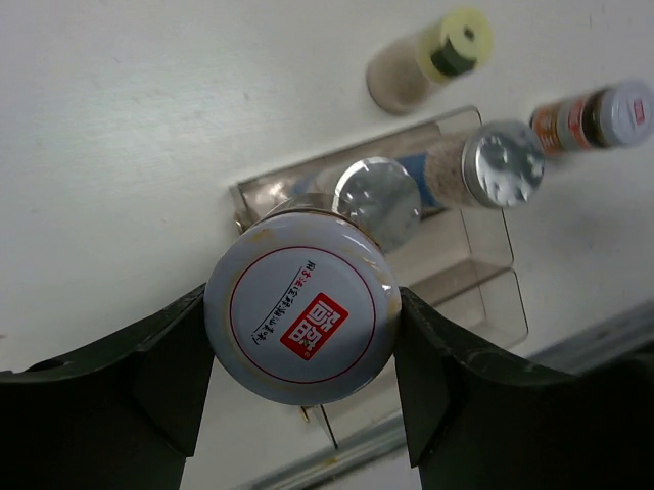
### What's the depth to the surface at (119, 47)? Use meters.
0.315

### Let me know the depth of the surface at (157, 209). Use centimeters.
33.7

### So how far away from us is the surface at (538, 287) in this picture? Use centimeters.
48.1

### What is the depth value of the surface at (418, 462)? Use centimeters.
10.5

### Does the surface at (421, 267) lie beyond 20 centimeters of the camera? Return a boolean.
true

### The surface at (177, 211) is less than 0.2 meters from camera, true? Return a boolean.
false

